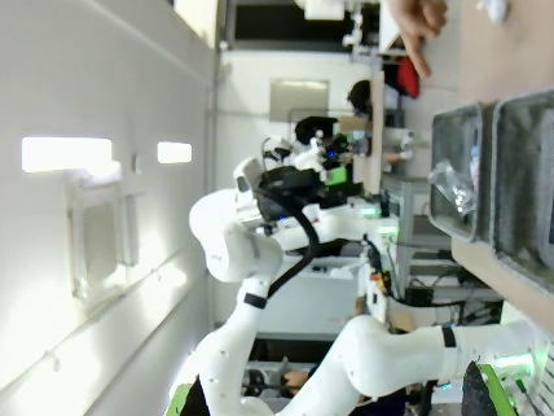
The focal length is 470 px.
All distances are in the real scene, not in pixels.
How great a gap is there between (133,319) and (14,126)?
5.902ft

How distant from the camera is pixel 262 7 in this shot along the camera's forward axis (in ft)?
19.897

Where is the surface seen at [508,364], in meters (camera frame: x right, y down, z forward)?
(0.458, 0.306, 0.826)

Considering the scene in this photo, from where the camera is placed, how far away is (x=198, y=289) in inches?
197.48

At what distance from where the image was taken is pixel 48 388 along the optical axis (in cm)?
217.8

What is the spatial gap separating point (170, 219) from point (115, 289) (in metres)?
1.265

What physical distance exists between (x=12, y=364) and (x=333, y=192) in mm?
1876

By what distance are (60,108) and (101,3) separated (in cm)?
84.7

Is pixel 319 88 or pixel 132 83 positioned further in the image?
pixel 319 88

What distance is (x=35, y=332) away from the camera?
2132 millimetres

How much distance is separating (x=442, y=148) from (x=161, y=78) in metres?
3.567

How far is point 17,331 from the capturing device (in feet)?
6.532

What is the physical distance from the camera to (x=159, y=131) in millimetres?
4039

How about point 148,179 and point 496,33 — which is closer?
point 496,33

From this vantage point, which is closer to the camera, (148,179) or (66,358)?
(66,358)

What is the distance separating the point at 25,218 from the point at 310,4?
15.154ft

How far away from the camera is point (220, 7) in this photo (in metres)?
5.664

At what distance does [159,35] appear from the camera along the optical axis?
3920 mm

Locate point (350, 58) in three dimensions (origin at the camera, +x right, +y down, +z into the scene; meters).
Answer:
(0.940, -2.004, 6.083)

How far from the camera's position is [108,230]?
3050 mm

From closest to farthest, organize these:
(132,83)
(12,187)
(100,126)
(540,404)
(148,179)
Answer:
(540,404), (12,187), (100,126), (132,83), (148,179)

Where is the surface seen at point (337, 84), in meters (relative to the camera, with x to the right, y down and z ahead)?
(0.765, -1.627, 6.068)

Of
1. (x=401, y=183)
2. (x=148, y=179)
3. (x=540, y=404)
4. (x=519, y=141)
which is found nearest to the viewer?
(x=519, y=141)
